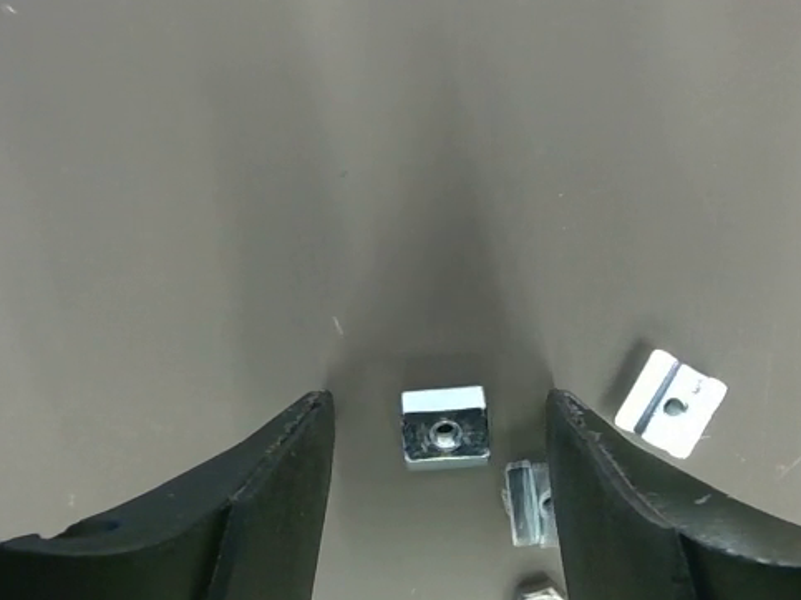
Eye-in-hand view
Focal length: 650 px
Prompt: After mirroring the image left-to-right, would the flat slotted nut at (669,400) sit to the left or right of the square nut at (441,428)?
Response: Left.

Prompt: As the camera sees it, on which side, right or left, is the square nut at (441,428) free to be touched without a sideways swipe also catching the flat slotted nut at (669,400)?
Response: Left.

